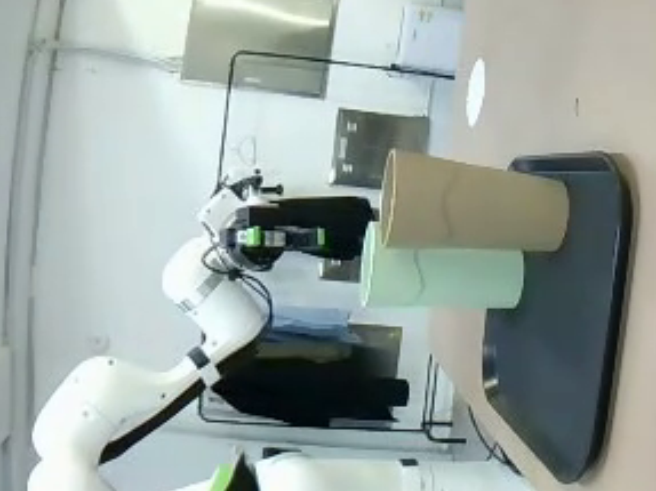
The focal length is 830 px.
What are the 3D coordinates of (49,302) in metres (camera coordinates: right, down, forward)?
(-1.594, 0.317, 4.551)

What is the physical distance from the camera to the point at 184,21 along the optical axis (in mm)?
4545

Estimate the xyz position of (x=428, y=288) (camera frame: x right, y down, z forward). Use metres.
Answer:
(0.097, 0.042, 0.803)

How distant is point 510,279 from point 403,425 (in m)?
3.762

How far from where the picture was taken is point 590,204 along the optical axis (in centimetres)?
64.3

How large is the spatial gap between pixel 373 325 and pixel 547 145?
3640 mm

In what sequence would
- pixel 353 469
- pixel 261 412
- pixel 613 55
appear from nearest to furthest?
1. pixel 613 55
2. pixel 353 469
3. pixel 261 412

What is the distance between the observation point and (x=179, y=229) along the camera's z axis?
4.554 metres

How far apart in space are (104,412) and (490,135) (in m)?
0.690

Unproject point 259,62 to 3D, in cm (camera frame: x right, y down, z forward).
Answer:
(-39.9, -101.0, 455.4)

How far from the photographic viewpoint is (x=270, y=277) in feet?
14.405

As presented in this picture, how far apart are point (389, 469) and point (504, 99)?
0.534 metres

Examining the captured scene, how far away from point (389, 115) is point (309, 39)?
0.620 meters

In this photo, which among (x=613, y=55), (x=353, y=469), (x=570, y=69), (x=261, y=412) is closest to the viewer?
(x=613, y=55)

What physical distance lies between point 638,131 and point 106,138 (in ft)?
14.025

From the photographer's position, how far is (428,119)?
457.6cm

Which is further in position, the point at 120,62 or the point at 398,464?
the point at 120,62

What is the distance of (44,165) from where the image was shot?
453.7 cm

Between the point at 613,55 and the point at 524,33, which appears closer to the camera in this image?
the point at 613,55

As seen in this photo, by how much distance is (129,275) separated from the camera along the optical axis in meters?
4.554

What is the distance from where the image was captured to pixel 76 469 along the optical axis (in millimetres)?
1129

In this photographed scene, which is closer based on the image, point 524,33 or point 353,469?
point 524,33

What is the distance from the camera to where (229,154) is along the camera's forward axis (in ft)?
14.939
